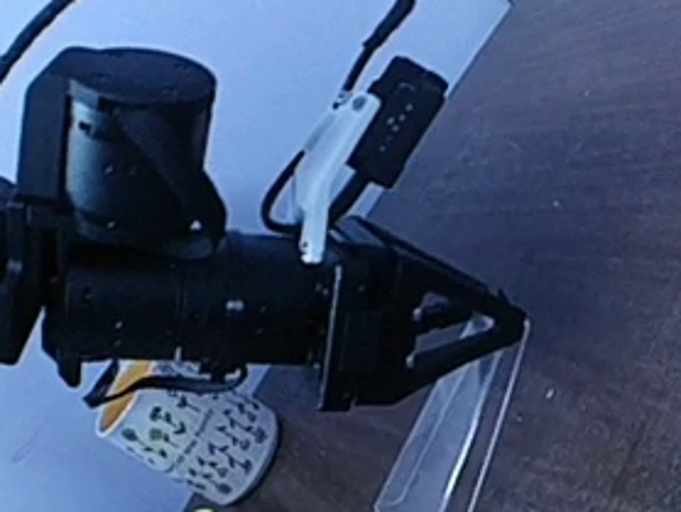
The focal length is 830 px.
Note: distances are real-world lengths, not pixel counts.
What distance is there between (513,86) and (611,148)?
20.2 cm

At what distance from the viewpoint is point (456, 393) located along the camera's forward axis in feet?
1.575

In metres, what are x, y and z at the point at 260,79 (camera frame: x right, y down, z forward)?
(-0.078, -0.166, 0.780)

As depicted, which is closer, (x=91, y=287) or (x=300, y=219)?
(x=91, y=287)

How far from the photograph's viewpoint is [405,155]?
34.6 cm

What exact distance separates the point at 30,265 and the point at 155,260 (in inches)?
2.02

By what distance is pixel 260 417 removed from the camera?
0.629 metres

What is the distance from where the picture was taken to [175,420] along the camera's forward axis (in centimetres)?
58.6

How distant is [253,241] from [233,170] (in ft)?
1.417

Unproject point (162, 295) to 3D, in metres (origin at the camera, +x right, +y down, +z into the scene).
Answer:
(-0.071, 0.015, 0.329)

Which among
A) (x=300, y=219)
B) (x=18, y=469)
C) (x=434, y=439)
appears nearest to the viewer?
(x=300, y=219)

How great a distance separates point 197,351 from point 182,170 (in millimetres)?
80

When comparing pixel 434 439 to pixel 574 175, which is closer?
pixel 434 439

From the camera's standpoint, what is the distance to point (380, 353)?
1.128 feet

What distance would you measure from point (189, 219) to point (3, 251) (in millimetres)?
82

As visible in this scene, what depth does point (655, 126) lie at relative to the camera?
481mm

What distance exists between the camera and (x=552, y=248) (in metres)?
0.491

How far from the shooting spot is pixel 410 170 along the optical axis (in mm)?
753

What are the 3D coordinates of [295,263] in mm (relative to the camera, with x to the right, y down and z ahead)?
(-19, 3, 346)

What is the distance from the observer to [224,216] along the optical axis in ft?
1.062

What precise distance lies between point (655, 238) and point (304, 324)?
0.198 m

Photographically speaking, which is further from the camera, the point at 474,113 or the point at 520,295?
the point at 474,113

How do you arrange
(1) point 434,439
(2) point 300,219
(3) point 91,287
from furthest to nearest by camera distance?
1. (1) point 434,439
2. (2) point 300,219
3. (3) point 91,287
